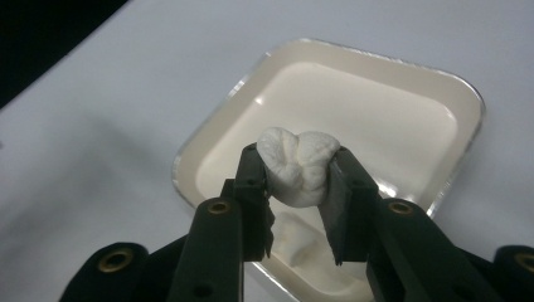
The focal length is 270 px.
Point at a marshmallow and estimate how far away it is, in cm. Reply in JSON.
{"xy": [299, 165], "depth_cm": 9.5}
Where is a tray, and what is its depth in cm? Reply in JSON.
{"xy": [470, 100], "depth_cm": 14.8}
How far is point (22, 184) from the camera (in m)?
0.267
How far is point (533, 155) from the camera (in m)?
0.139
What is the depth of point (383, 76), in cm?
18.5
